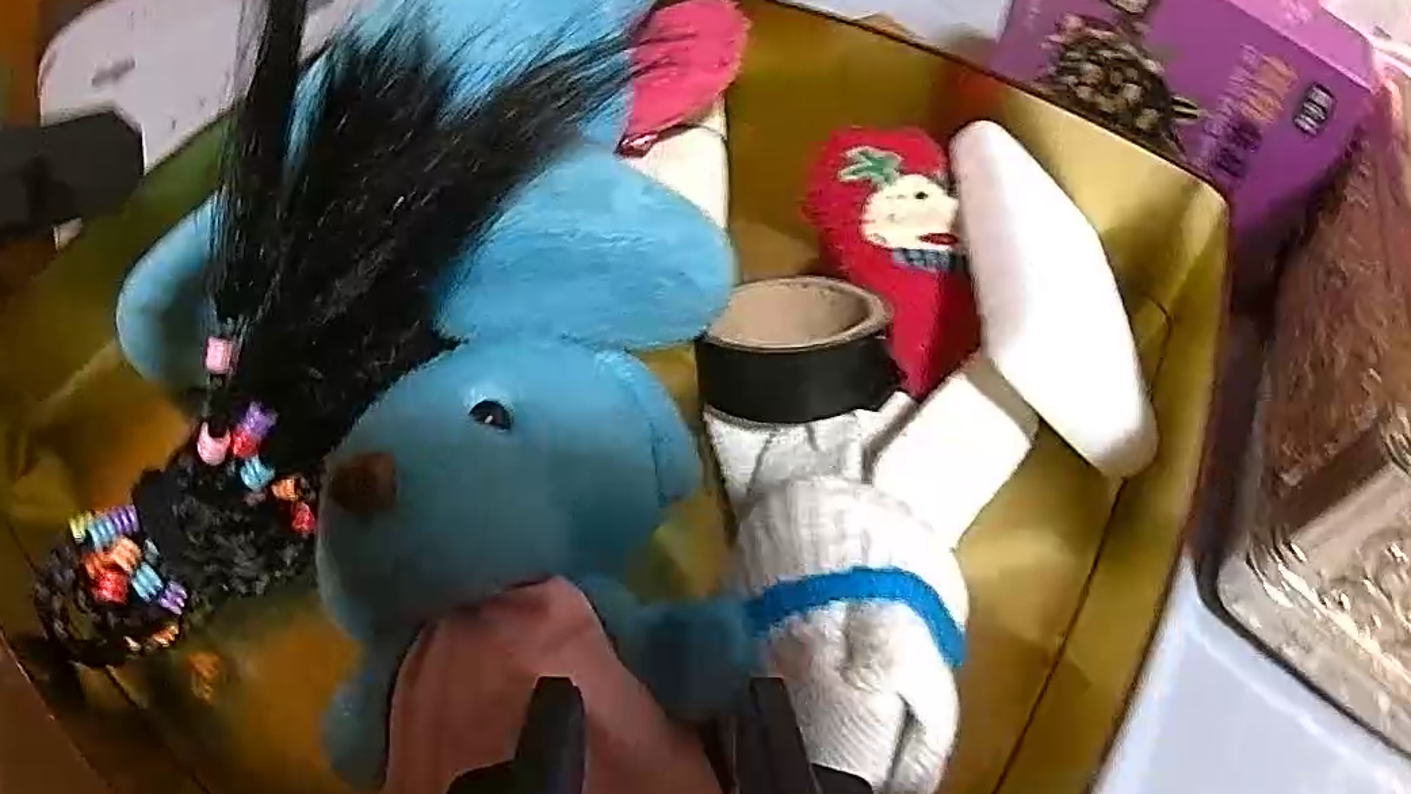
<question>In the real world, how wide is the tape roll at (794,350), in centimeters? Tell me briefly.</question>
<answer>The breadth of the tape roll at (794,350) is about 4.3 centimeters.</answer>
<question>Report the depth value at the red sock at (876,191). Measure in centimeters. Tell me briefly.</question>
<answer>From the lens, the red sock at (876,191) is about 19.9 centimeters away.</answer>
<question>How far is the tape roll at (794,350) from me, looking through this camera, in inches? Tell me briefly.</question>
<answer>From the viewpoint of this photo, the tape roll at (794,350) is 6.8 inches away.</answer>
